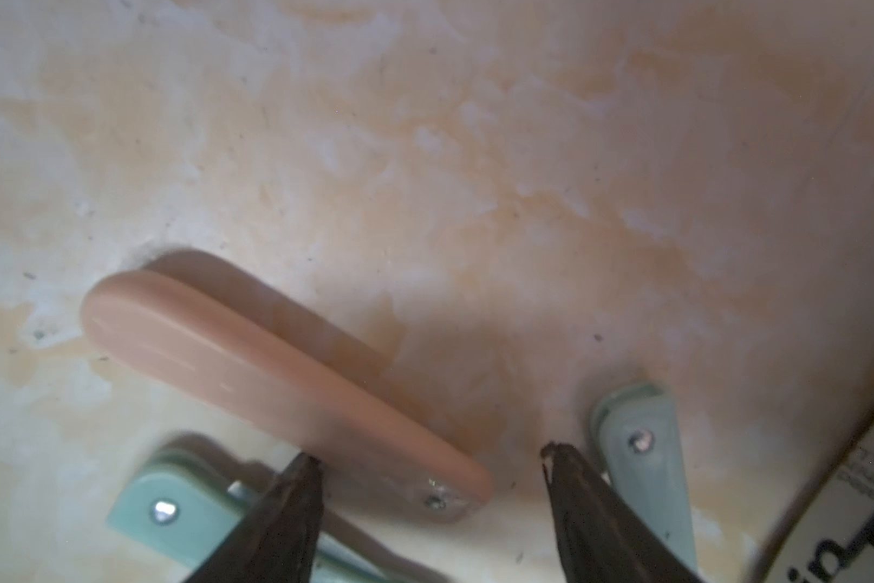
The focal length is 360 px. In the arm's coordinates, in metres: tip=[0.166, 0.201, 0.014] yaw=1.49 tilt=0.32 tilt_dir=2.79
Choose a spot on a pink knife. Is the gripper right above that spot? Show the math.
Pink knife: pixel (269, 367)
Spot straight below the gripper: (432, 479)
Error right in the picture ≈ -0.038 m
Error up in the picture ≈ 0.032 m
Picture right, in the arm's axes = (cos(yaw), sin(yaw)) = (cos(1.49), sin(1.49)) = (0.081, 0.997)
Picture up, in the arm's axes = (-sin(yaw), cos(yaw)) = (-0.997, 0.081)
Move = error right × picture right + error up × picture up = -0.038 × (0.081, 0.997) + 0.032 × (-0.997, 0.081) = (-0.035, -0.035) m
Goal = tip + move = (0.166, 0.201) + (-0.035, -0.035) = (0.131, 0.166) m
Distance to move = √((-0.035)² + (-0.035)²) = 0.049 m
Lined up (within 0.02 m)? 0.049 ≥ 0.02, so no
